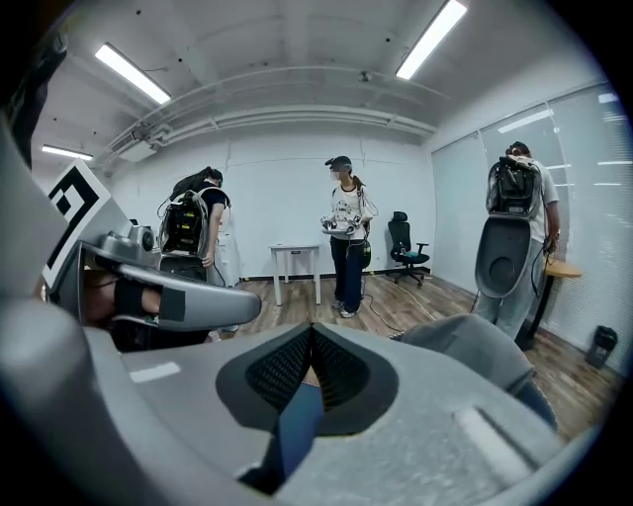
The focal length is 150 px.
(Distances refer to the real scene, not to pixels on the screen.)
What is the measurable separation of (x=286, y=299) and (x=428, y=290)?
2.02m

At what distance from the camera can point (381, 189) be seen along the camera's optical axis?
2.35 metres

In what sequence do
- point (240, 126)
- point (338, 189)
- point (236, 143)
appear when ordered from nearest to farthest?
point (338, 189), point (240, 126), point (236, 143)

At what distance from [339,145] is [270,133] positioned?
4.004ft

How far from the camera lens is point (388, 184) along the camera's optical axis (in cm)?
233.6

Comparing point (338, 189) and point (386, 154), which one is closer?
point (338, 189)

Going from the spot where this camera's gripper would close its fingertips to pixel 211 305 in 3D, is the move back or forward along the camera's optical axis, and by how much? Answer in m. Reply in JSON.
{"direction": "back", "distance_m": 0.030}

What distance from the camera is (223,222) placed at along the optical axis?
220.9cm

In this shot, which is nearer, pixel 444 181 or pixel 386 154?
pixel 444 181

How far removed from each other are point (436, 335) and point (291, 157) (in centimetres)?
270.9

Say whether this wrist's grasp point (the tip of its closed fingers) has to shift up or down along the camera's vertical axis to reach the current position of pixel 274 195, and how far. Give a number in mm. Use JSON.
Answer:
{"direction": "up", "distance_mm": 948}

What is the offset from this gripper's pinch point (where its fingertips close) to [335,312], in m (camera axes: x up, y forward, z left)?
(-0.624, 1.415, -0.232)

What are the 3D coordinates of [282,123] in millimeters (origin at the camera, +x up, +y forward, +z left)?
(2240, 2129, 571)

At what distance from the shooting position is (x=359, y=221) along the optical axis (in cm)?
129.3

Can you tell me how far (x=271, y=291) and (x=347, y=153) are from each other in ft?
8.40

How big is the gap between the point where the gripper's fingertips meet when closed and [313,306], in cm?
167.0

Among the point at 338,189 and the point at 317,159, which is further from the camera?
the point at 317,159

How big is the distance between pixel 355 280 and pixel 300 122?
2.73m

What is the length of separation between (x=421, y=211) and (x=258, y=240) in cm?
299.9

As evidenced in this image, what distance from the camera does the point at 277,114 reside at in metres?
1.69

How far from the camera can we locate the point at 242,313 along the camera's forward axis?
0.292 feet

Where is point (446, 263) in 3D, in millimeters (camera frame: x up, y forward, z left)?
(-229, 2033, -2225)

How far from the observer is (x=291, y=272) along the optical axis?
2527 mm

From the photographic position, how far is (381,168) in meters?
2.30

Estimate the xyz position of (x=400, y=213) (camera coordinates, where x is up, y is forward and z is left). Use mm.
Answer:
(618, 2321, -1464)

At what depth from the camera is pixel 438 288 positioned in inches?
71.59

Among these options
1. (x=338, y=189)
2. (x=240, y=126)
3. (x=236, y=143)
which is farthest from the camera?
(x=236, y=143)
